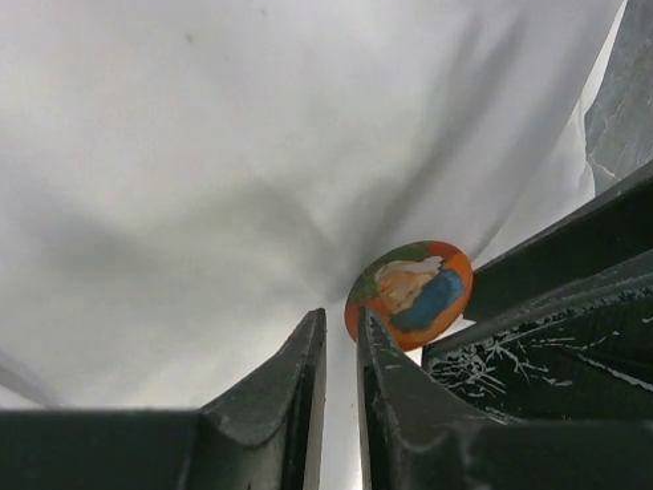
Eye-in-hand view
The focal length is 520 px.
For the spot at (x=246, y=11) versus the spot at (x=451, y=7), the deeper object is the spot at (x=451, y=7).
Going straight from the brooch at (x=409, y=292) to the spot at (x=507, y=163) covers 2.8 in.
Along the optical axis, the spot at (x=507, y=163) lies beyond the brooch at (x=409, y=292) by 1.4 in.
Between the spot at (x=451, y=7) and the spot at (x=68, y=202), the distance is 5.1 in.
